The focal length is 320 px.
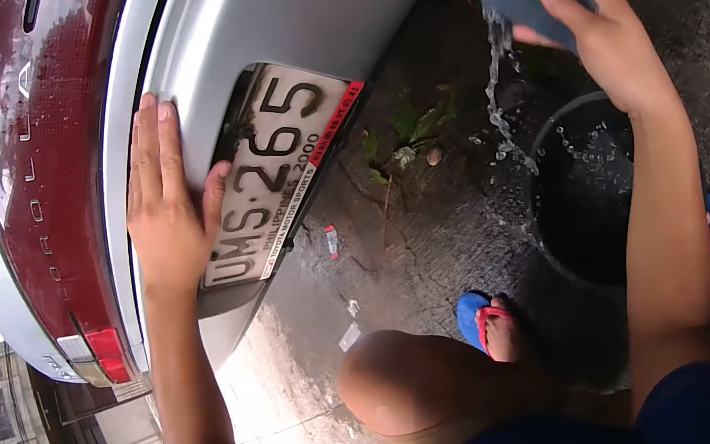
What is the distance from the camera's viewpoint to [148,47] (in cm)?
21.2

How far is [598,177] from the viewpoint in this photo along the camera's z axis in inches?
16.58

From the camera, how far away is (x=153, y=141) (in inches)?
8.98

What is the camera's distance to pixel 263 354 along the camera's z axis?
5.267ft

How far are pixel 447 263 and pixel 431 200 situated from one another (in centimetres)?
16.2

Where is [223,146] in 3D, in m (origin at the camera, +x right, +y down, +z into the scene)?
(-0.150, -0.085, 0.339)

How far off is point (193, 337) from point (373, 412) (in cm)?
23.7

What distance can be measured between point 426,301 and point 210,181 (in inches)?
26.46

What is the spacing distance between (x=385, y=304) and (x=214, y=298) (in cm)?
55.0

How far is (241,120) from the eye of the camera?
0.320 m

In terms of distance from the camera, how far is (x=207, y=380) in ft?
0.982

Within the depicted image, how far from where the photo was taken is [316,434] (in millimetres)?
1297

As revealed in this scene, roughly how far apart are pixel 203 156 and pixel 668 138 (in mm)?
376

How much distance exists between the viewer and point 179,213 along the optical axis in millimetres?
252

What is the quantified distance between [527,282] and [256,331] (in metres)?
1.439

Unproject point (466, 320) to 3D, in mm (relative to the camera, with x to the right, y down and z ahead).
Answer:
(261, 232, 706)

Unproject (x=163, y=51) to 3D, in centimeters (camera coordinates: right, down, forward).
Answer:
(-16.6, -14.5, 21.2)

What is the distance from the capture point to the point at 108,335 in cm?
43.5
